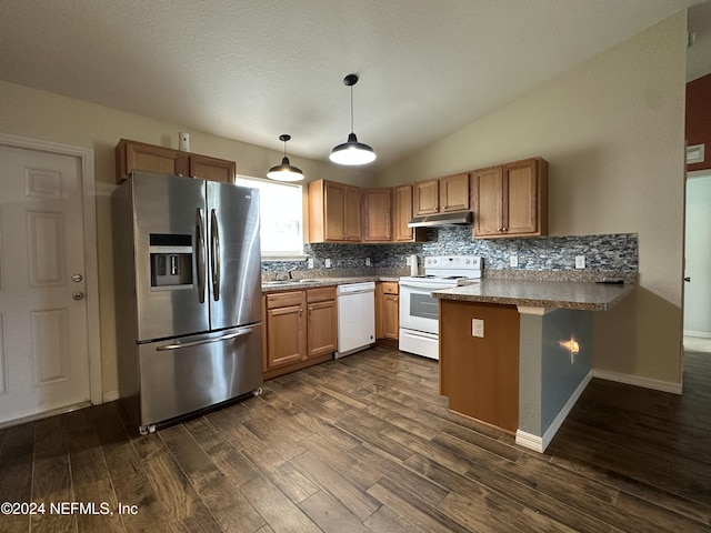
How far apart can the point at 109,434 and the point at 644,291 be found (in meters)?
4.54

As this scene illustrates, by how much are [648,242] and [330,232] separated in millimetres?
3227

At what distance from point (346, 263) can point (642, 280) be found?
332 cm

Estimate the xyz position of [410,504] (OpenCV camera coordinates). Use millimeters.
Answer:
(268, 1163, 1542)

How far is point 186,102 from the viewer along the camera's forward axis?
2.75 m

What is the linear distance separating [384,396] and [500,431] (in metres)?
0.93

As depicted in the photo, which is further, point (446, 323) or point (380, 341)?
point (380, 341)

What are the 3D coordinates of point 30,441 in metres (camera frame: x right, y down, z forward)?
(-2.21, 1.19, 2.15)

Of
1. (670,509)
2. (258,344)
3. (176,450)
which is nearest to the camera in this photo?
(670,509)

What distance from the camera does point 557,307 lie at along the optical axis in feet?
5.76

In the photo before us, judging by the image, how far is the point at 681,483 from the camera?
5.40 feet

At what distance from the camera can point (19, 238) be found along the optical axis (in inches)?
94.0

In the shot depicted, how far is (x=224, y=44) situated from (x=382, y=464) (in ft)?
9.69

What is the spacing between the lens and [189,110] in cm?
287

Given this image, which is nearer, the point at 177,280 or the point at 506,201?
the point at 177,280

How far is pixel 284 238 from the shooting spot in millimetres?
4090

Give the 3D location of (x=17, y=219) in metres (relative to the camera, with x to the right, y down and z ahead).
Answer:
(-2.55, -0.36, 2.38)

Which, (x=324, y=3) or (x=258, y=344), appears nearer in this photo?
(x=324, y=3)

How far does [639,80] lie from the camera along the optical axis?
283 centimetres

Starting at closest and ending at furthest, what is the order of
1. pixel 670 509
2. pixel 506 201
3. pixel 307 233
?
pixel 670 509
pixel 506 201
pixel 307 233

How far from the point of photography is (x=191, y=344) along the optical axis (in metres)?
2.40

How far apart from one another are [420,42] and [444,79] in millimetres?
594

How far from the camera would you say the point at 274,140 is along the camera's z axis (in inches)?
144
